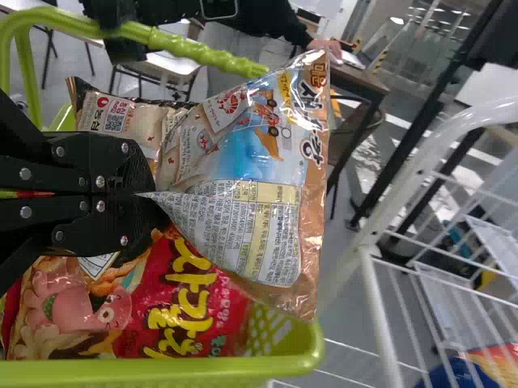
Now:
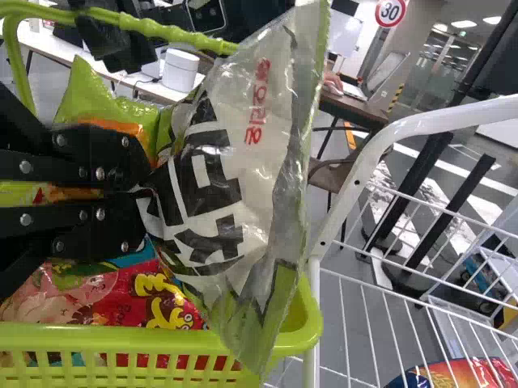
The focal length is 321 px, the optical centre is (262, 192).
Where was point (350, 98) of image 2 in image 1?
[348, 66]
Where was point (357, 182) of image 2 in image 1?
[419, 172]
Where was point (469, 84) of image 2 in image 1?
[465, 53]
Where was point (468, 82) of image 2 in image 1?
[464, 50]
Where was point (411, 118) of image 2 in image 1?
[489, 107]
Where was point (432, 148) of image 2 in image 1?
[423, 118]
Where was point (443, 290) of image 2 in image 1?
[428, 256]
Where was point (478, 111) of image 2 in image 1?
out of view
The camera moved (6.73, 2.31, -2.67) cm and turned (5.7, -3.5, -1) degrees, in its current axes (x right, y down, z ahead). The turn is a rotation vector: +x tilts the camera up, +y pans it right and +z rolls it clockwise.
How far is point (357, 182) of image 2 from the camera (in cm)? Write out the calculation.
Same point in image 1: (419, 172)
Lens distortion: small
With the camera's turn undone = (419, 172) rotated by (-5.7, 3.5, 1) degrees = (444, 207)
Shift in x = 444 - 357 = 87 px
Pixels from centre = 444 - 262 = 182 px
Depth = (focal length * move right - pixels from centre * move ahead) / shift = (321 * 6.73 - 182 * (-2.67)) / 87 = (2160.33 - (-485.94)) / 87 = 2646.27 / 87 = 30.4 cm
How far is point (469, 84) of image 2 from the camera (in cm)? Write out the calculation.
Same point in image 1: (465, 53)
Lens distortion: small
With the camera's turn undone = (465, 53) rotated by (-5.7, 3.5, 1) degrees = (487, 88)
Shift in x = 487 - 469 = 18 px
Pixels from centre = 487 - 262 = 225 px
Depth = (focal length * move right - pixels from centre * move ahead) / shift = (321 * 6.73 - 225 * (-2.67)) / 18 = (2160.33 - (-600.75)) / 18 = 2761.08 / 18 = 153.4 cm
